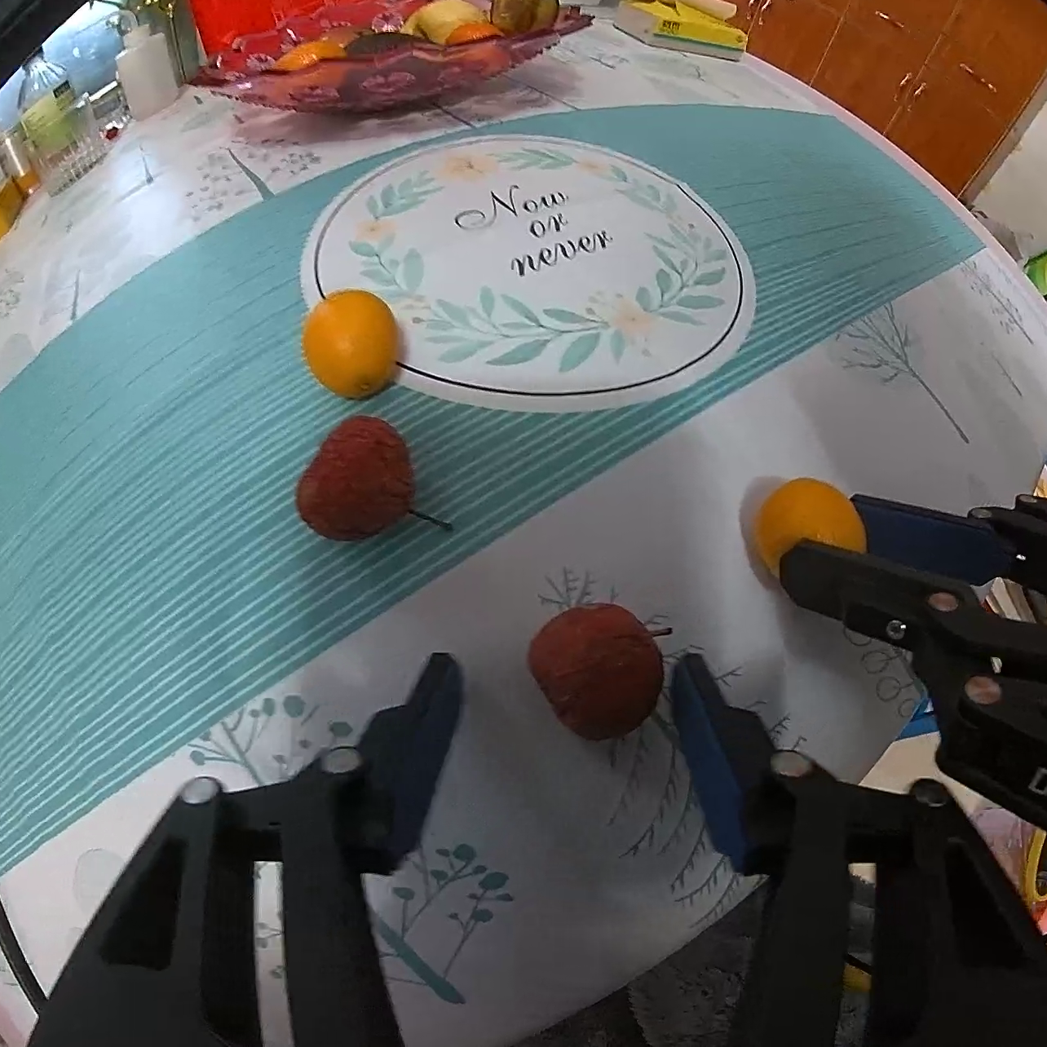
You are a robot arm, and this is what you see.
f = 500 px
To slide the orange located at (351,331) to the nearest side edge of the photo, which way should it move, right or left? Left
If the orange located at (351,331) were turned to face the small red fruit located at (595,662), would it be facing to the right or left in the photo? Right
Turn the image upside down: which of the orange located at (351,331) or the small red fruit located at (595,662) would now appear higher? The small red fruit
